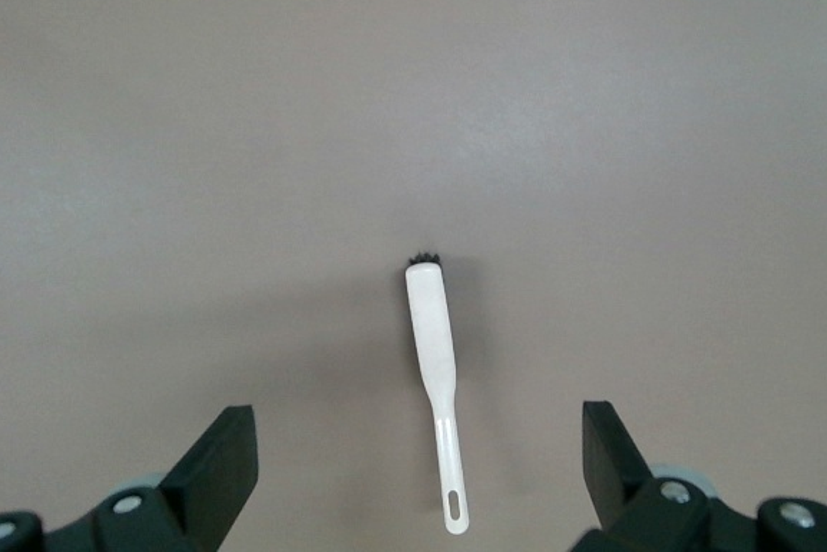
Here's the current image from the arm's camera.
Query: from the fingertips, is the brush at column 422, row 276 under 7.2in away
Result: No
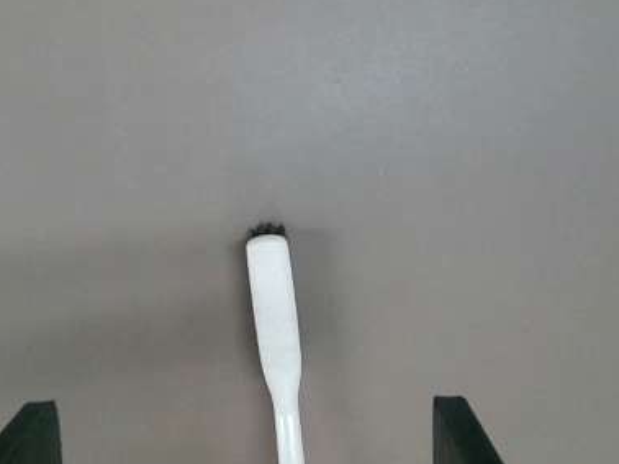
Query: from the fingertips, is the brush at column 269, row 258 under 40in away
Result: Yes
